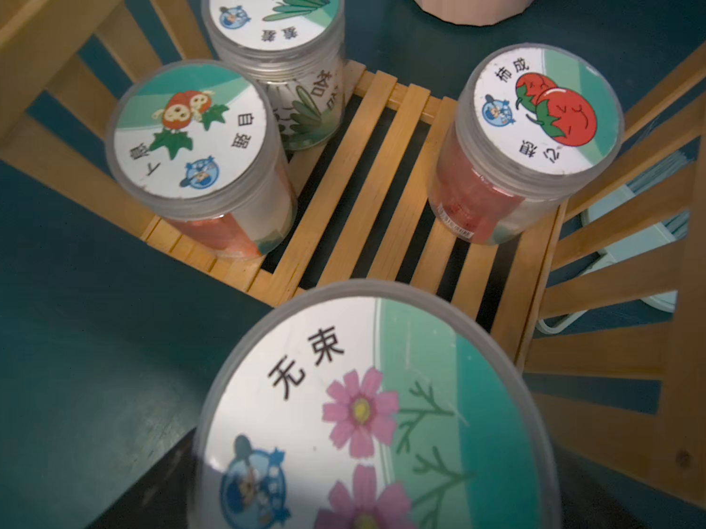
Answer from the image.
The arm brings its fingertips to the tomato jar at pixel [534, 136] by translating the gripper 93 mm right, 70 mm up and 113 mm forward.
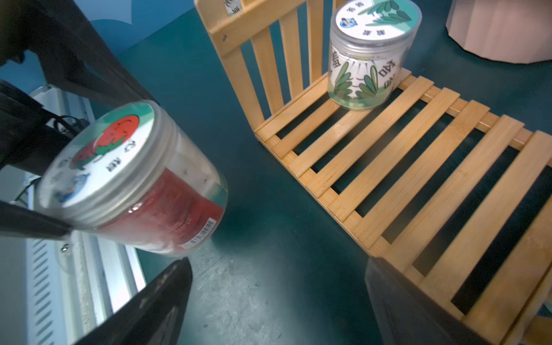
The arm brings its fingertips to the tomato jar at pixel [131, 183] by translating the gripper 83 mm left, 29 mm up and 29 mm forward.
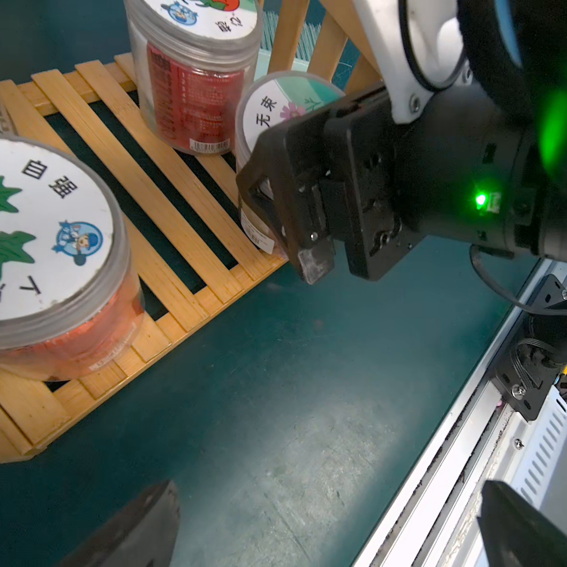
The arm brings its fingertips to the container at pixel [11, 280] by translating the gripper 114 mm left, 45 mm up and 45 mm forward.
